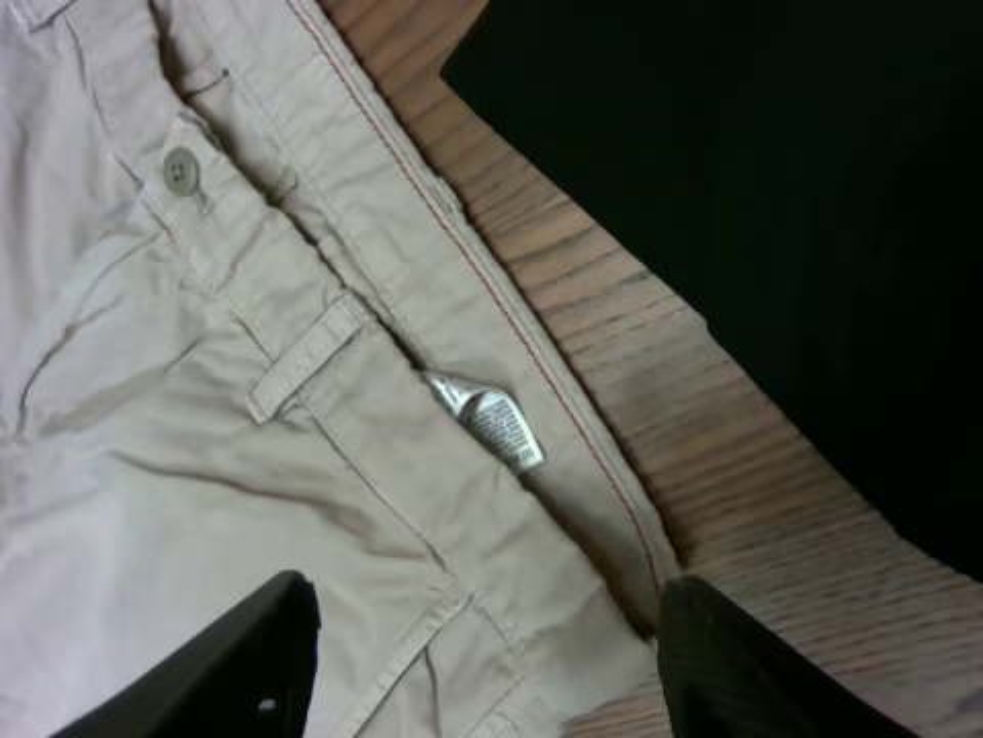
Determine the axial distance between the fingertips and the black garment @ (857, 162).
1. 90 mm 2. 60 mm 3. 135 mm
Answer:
1.
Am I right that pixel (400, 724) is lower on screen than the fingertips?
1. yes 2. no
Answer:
1.
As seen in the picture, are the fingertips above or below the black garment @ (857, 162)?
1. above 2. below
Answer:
2.
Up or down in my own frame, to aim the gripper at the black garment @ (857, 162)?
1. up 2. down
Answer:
1.
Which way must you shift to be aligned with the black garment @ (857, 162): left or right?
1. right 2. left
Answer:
1.
